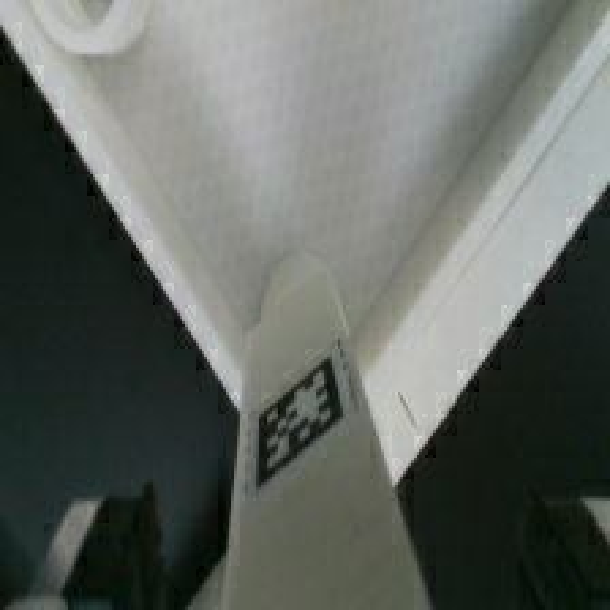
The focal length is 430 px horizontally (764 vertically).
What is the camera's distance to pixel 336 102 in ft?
0.547

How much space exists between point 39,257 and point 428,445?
0.555 feet

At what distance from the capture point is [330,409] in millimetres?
96

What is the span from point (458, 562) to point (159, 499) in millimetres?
141

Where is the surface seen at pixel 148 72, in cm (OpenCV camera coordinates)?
(-5.9, -4.7, 16.0)

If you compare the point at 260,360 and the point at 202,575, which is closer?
the point at 260,360

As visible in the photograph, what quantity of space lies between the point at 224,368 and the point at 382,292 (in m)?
0.069

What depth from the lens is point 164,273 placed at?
0.474ft

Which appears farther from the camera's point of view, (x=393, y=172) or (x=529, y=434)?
(x=529, y=434)

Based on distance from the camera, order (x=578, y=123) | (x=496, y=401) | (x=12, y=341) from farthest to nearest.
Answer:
(x=496, y=401)
(x=12, y=341)
(x=578, y=123)

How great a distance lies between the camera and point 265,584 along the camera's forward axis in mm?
74

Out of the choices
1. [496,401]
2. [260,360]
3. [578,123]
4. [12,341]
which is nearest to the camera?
[260,360]

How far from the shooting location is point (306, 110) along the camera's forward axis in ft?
0.546

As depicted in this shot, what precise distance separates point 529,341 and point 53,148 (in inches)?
7.92

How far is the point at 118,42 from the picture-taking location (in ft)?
0.460

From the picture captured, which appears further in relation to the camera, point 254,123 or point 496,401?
point 496,401

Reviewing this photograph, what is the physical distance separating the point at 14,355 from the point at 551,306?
22.6cm

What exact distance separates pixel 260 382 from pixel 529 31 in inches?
5.17

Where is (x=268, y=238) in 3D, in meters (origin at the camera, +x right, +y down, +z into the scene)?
(-0.017, -0.014, 0.174)

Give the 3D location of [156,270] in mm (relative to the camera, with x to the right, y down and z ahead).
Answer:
(-51, -5, 145)

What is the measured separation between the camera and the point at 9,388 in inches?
6.96

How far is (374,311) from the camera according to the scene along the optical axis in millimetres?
177

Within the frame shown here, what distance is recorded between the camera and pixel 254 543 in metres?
0.082
